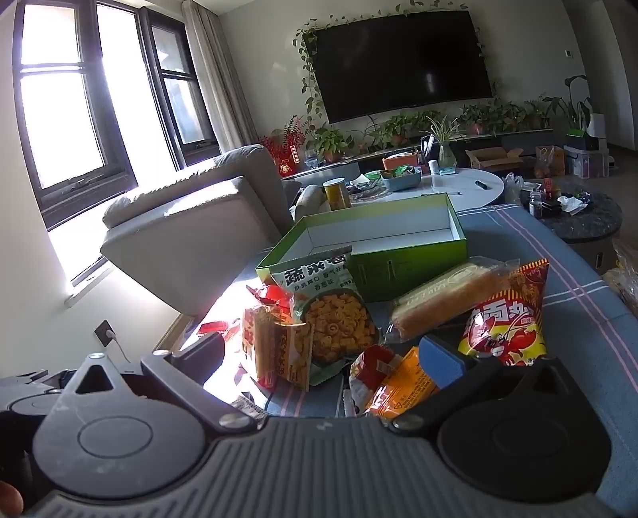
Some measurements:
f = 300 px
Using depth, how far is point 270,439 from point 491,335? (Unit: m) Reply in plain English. Estimated: 0.22 metres.
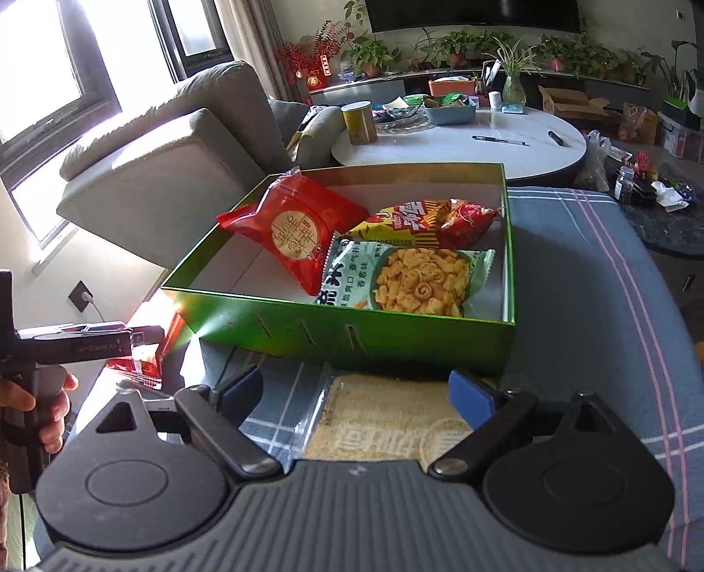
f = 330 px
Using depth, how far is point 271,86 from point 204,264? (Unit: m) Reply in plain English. Estimated: 2.18 metres.
